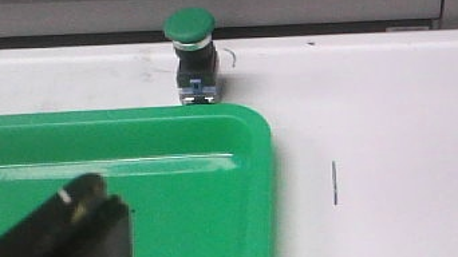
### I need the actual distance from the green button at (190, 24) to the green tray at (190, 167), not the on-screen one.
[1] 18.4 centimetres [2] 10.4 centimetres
2

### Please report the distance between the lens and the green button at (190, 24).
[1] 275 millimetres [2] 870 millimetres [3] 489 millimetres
3

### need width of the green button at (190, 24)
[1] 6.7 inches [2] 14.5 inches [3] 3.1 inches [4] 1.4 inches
4

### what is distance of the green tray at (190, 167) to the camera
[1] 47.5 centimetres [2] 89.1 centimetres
1

